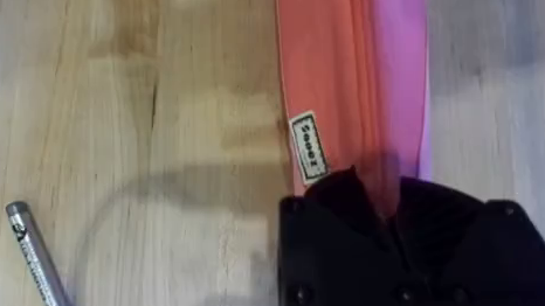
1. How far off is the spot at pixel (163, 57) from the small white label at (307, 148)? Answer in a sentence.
Measured in 3D, the distance from the small white label at (307, 148) to the spot at pixel (163, 57) is 12.9 cm.
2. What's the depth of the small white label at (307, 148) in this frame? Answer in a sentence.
The small white label at (307, 148) lies at roughly 21.4 cm from the camera.
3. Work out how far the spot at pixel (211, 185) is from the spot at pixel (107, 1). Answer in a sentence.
The vector from the spot at pixel (211, 185) to the spot at pixel (107, 1) has a length of 14.6 cm.
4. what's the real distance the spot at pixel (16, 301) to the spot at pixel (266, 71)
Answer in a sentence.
The Euclidean distance from the spot at pixel (16, 301) to the spot at pixel (266, 71) measures 21.0 cm.
